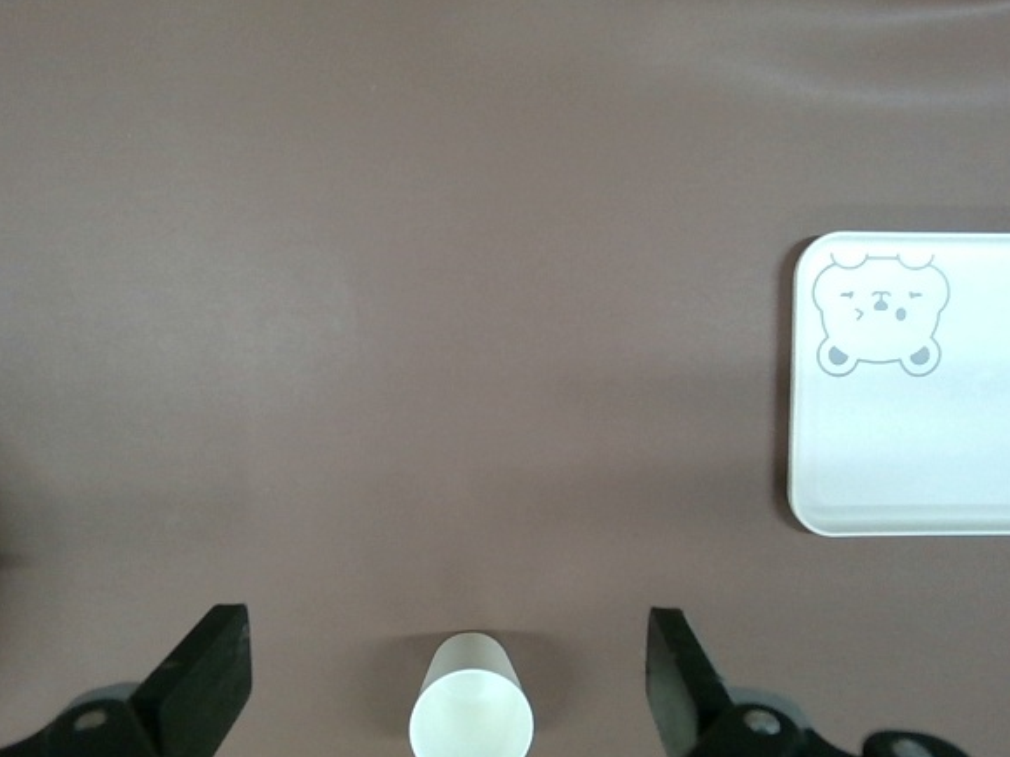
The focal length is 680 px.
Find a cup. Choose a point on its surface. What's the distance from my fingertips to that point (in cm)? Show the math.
Where the fingertips would meet: pixel (448, 643), depth ≈ 16.4 cm
Cup: pixel (471, 729), depth ≈ 42.9 cm
Ahead = object depth - fingertip depth = 42.9 - 16.4 = 26.5 cm
Right of the fingertips ≈ -0.2 cm
Down from the fingertips ≈ 15.6 cm
Straight-line distance = sqrt(ahead^2 + right^2 + down^2) = sqrt(26.5^2 + (-0.2)^2 + 15.6^2) = 30.8 cm
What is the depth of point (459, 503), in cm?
49.4
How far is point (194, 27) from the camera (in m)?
0.471
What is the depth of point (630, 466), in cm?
49.6
